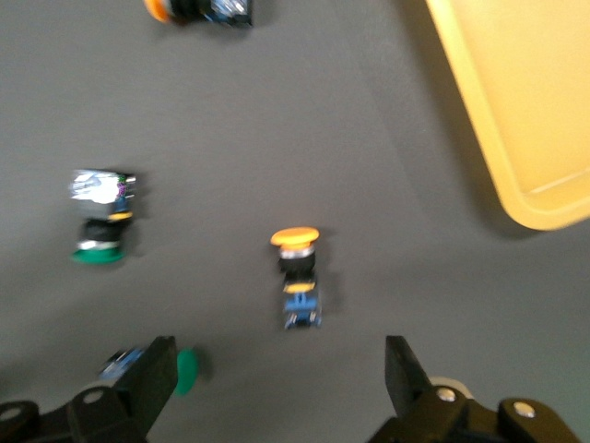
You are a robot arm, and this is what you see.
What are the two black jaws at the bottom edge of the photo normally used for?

Gripping and picking up objects

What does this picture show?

Several push-button switches with orange and green caps lie on a grey surface near a yellow tray, with two black gripper fingers at the bottom edge.

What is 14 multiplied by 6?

14 multiplied by 6 is 84.

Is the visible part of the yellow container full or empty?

Empty

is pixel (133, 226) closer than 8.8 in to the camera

No

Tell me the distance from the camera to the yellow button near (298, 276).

11.5 in

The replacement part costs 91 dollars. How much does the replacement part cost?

The replacement part costs 91 dollars.

